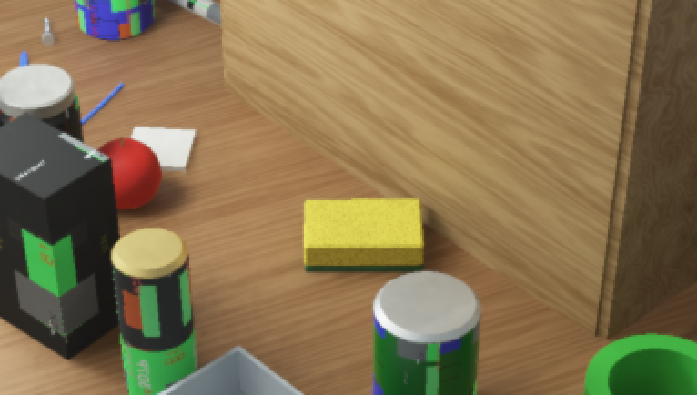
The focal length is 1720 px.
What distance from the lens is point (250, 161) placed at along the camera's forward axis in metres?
1.495

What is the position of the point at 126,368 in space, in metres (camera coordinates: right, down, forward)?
(-0.161, 0.124, 1.237)

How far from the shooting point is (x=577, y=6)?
46.44 inches

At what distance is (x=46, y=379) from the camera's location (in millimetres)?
1275

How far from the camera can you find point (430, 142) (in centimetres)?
137.3

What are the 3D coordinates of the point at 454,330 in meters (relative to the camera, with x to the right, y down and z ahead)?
(0.071, 0.089, 1.155)

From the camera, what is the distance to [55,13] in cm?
168.9

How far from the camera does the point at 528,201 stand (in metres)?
1.307

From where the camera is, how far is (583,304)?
1.308 metres

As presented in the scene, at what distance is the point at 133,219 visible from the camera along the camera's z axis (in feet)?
4.691

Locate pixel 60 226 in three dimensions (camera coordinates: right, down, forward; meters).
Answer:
(-0.205, 0.021, 1.223)

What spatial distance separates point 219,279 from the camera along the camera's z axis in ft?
4.488
